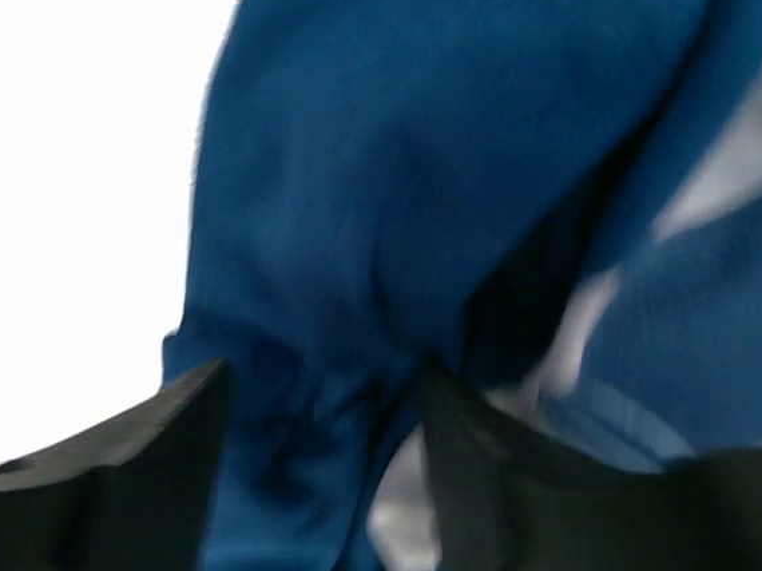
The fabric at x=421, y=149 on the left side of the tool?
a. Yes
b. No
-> b
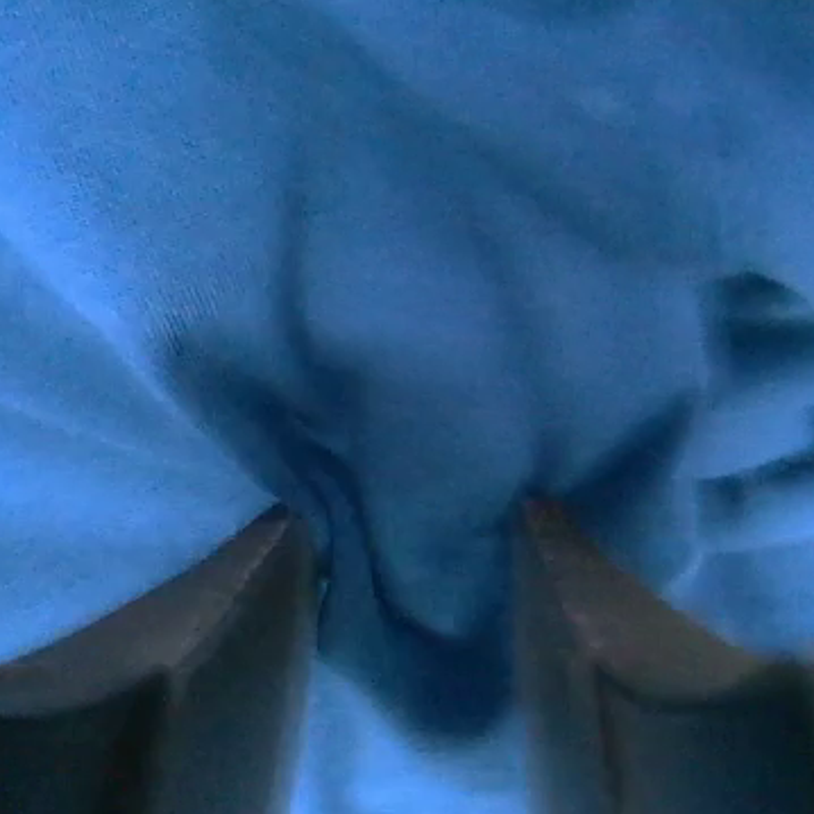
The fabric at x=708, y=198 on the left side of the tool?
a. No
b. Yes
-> a
